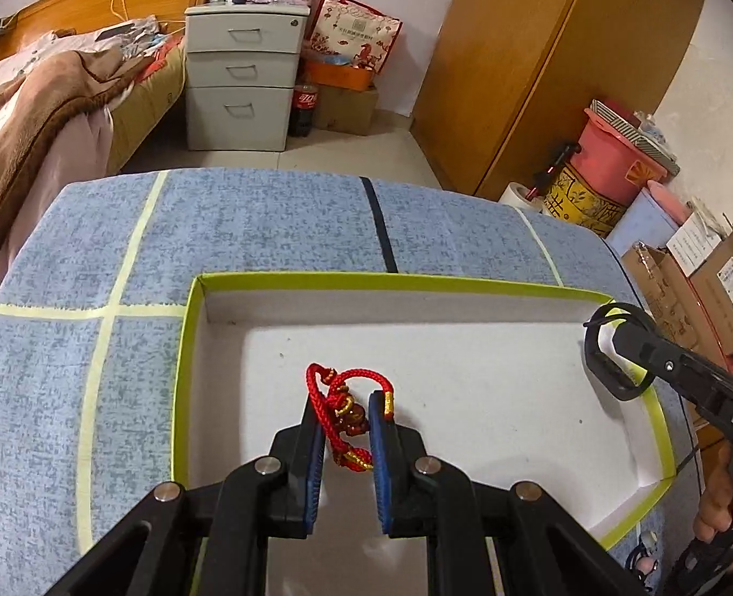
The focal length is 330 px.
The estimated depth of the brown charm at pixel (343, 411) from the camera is 0.116 m.
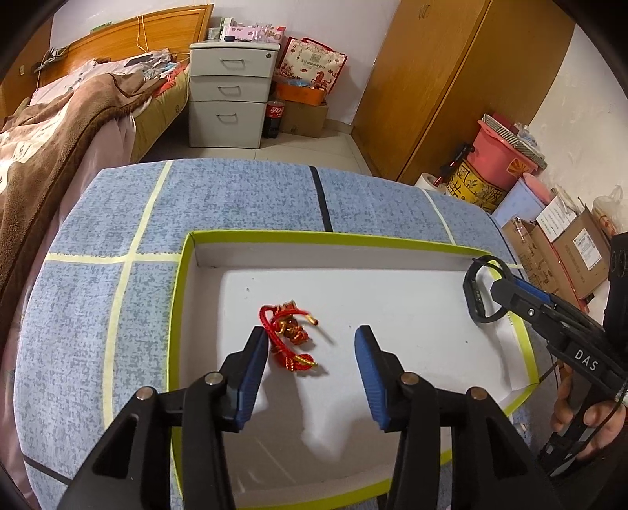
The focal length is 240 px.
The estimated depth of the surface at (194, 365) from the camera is 0.116 m.
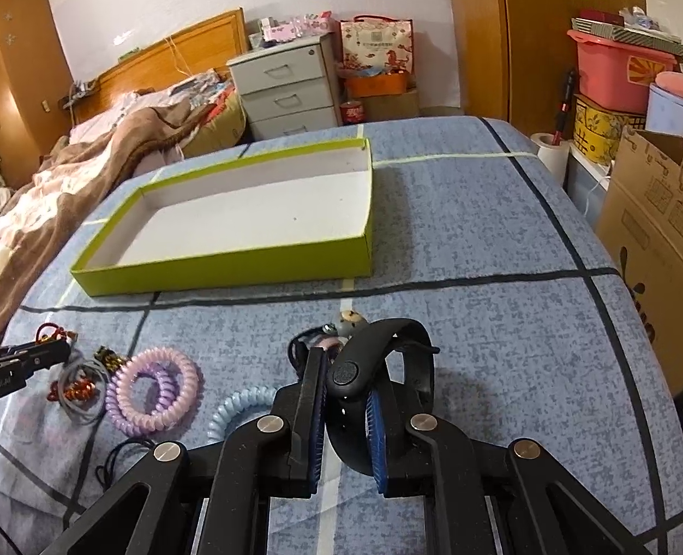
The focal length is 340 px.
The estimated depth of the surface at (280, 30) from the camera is 1.275 m.
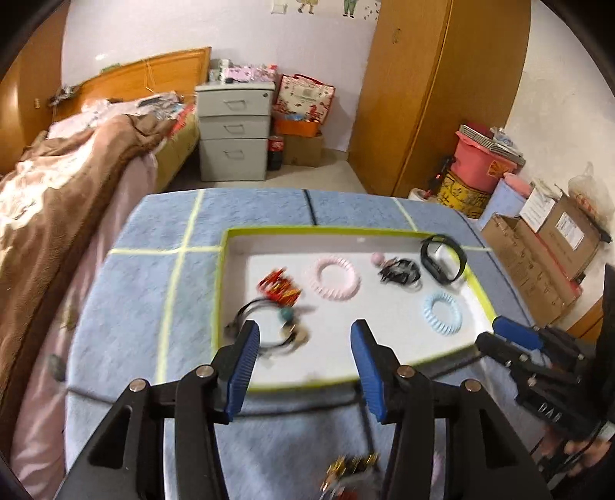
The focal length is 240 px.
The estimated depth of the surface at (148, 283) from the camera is 0.201 m.
